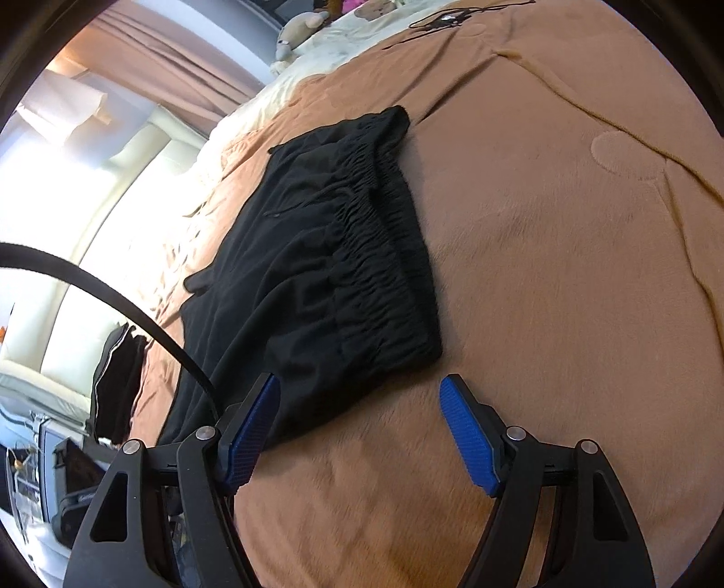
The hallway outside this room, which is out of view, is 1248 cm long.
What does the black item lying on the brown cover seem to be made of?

It seems to be made of soft fabric.

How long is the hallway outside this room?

1248 cm

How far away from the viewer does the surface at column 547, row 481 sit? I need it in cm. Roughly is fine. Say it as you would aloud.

Five centimetres

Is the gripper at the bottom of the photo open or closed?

Open

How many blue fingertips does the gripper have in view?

Two

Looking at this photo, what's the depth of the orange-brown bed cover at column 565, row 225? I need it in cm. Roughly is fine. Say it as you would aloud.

Ten centimetres

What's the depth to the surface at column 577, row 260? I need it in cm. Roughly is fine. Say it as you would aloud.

Nine centimetres

